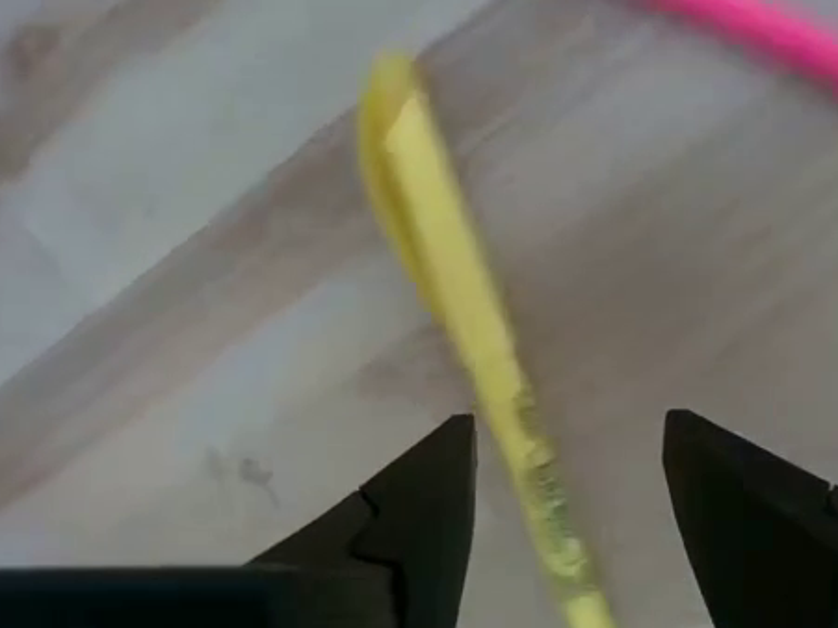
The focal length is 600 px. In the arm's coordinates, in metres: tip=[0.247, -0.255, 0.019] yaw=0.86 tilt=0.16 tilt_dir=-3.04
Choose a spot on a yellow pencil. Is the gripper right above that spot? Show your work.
Yellow pencil: at (467, 339)
Spot straight below the gripper: (569, 396)
Error right in the image ≈ -0.020 m
Error up in the image ≈ 0.014 m
Image right, in the arm's axes = (cos(yaw), sin(yaw)) = (cos(0.86), sin(0.86)) = (0.652, 0.758)
Image up, in the arm's axes = (-sin(yaw), cos(yaw)) = (-0.758, 0.652)
Move = error right × image right + error up × image up = -0.020 × (0.652, 0.758) + 0.014 × (-0.758, 0.652) = (-0.024, -0.006) m
Target = tip + move = (0.247, -0.255) + (-0.024, -0.006) = (0.223, -0.261) m
Distance to move = √((-0.024)² + (-0.006)²) = 0.025 m
Lined up (within 0.02 m)? 0.025 ≥ 0.02, so no
